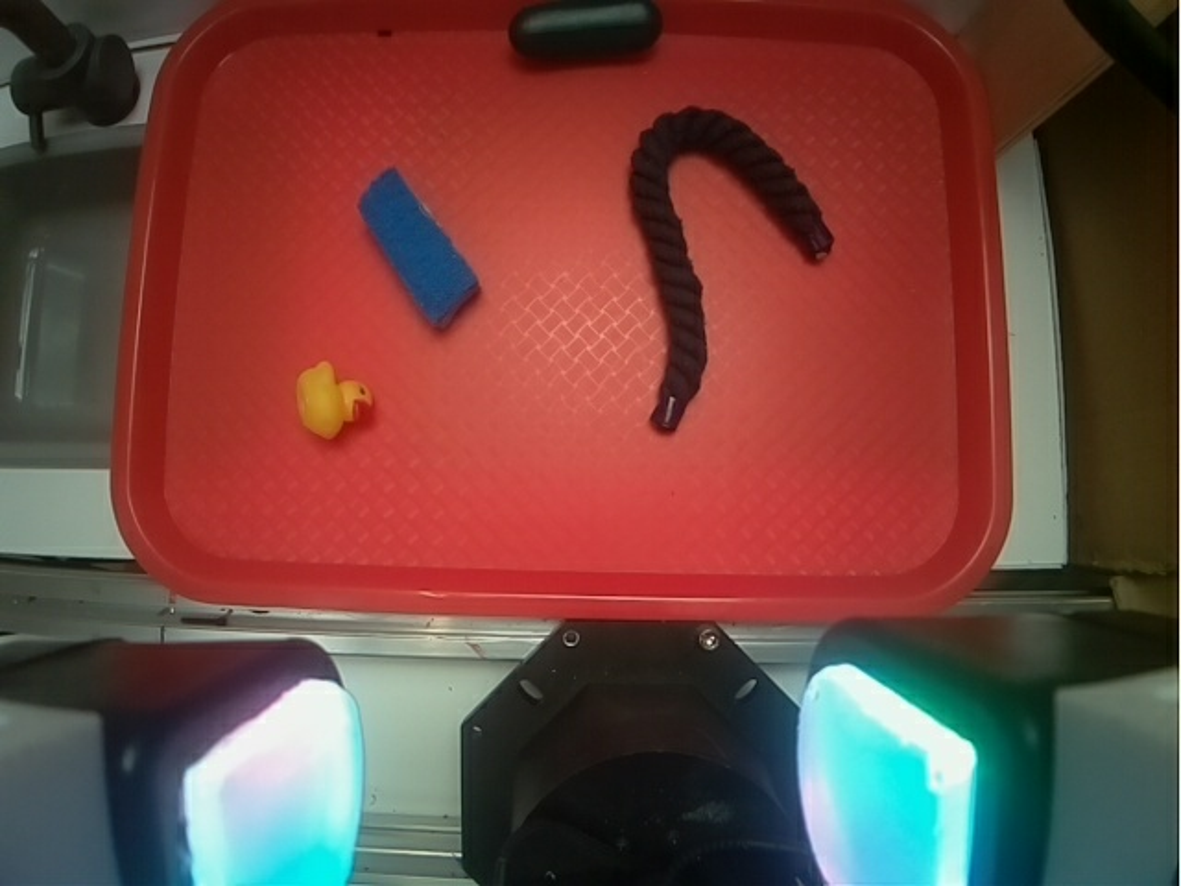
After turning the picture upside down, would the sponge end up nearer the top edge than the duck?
no
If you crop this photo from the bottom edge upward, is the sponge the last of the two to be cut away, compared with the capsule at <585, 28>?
no
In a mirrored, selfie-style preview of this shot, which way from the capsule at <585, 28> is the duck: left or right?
right
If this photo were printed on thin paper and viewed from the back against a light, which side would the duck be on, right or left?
right
